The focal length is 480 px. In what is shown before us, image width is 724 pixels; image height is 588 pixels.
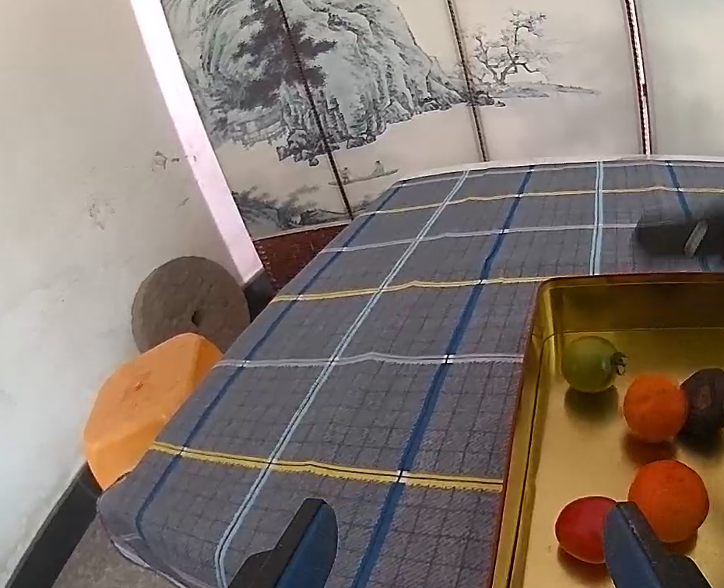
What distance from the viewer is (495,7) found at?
0.99 m

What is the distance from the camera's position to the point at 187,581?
29.5 cm

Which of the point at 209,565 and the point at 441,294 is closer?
the point at 209,565

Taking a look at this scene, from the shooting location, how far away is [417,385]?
1.098ft

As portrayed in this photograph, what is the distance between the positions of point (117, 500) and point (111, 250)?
1.32 m

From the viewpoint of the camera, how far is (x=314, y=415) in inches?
13.65

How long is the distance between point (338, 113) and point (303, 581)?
4.785ft

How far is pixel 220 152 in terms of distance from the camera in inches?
66.19

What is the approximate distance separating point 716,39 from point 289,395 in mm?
1000

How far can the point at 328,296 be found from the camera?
1.659 ft

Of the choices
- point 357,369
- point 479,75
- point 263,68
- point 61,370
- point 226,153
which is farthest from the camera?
point 226,153

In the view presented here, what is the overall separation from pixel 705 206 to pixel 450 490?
435 mm

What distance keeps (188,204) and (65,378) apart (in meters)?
0.76

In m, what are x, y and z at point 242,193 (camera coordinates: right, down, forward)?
(-0.459, -0.385, 1.756)

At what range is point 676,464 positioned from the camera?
0.567 feet

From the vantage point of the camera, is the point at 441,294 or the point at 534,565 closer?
the point at 534,565

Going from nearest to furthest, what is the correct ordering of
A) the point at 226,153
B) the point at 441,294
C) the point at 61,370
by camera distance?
the point at 441,294 < the point at 61,370 < the point at 226,153

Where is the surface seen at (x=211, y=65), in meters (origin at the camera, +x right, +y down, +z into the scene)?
(-0.552, -0.797, 1.480)

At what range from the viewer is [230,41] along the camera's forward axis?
1398mm

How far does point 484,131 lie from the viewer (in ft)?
4.00

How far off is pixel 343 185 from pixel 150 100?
2.708 ft

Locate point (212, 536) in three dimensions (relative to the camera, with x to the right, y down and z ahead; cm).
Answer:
(-10.7, 15.2, 27.9)
